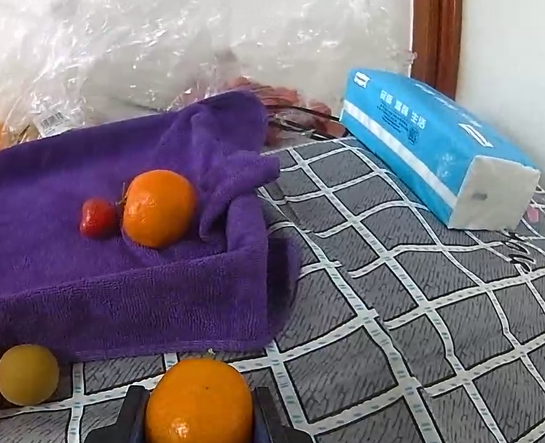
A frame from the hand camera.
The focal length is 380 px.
**Question:** please estimate depth for the point at column 208, row 346
**Answer:** around 14.5 cm

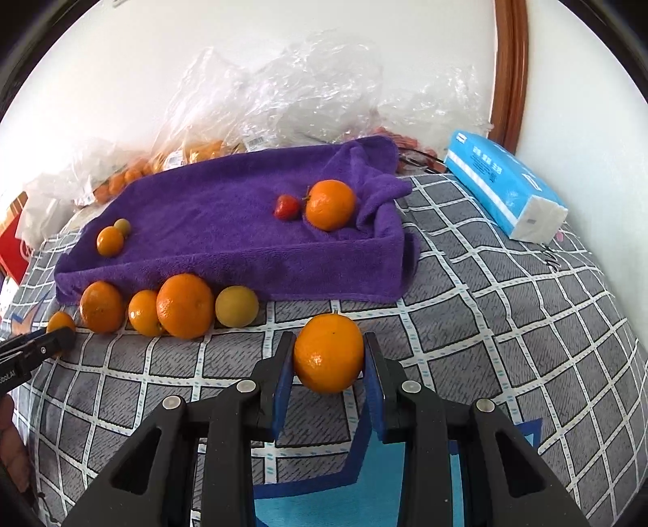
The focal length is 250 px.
**Question:** please estimate depth for the point at column 121, row 322
**Answer:** around 14.1 cm

